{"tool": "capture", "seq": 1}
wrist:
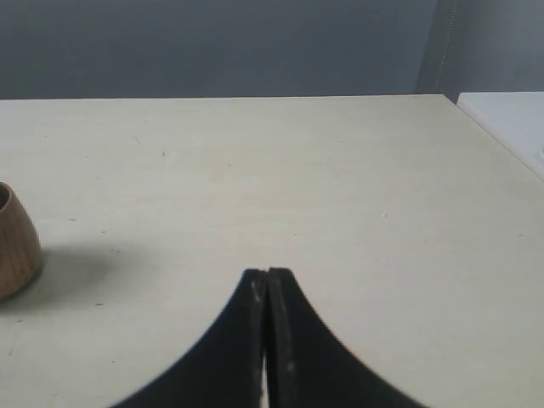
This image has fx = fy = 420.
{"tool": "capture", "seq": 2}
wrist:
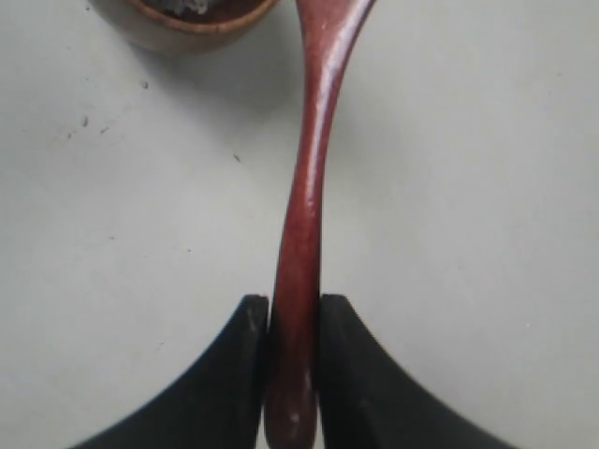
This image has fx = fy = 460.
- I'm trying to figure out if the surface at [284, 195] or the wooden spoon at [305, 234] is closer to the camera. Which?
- The wooden spoon at [305, 234], it seems.
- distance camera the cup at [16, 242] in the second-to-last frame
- Approximately 0.307 m.
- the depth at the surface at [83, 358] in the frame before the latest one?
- That's 0.289 m.
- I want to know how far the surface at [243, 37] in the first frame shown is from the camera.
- Looks like 0.863 m.
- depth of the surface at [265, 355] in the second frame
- 0.103 m.
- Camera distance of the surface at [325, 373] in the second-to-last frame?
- 0.068 m from the camera.
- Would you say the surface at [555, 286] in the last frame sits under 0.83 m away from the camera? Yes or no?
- Yes.
